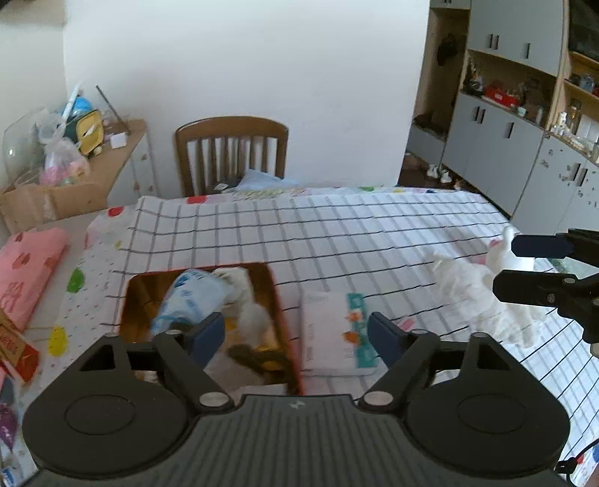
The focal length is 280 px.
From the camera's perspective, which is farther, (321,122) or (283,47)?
(321,122)

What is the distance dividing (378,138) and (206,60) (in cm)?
90.1

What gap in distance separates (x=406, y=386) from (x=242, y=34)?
46.49 inches

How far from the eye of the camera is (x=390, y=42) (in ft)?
3.21

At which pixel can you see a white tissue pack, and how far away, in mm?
[333,333], 315 mm

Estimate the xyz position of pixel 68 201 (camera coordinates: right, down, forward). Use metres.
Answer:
(-0.519, -0.109, 0.473)

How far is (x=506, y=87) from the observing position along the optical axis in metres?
1.69

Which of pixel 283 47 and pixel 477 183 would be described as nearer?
pixel 283 47

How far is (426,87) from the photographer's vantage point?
101.54 inches

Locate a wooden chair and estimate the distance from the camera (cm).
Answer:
(232,153), 110.5 cm

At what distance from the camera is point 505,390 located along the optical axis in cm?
4.9

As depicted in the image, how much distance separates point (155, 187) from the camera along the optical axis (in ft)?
3.66

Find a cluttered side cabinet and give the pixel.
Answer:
[86,165]

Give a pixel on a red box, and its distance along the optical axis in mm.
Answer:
(278, 306), 298 mm

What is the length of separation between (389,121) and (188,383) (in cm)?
146.4

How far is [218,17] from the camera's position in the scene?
2.492 feet

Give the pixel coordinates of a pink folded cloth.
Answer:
(26,270)

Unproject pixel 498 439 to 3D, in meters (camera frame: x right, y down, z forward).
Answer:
(0.042, 0.039, 0.036)

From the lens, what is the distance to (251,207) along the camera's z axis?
21.36 inches

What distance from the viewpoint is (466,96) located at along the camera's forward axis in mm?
1964

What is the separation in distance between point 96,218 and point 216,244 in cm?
28.3

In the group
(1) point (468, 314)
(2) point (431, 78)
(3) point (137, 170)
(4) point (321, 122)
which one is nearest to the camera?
(1) point (468, 314)

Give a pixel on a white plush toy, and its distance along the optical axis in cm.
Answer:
[483, 295], 36.9 cm
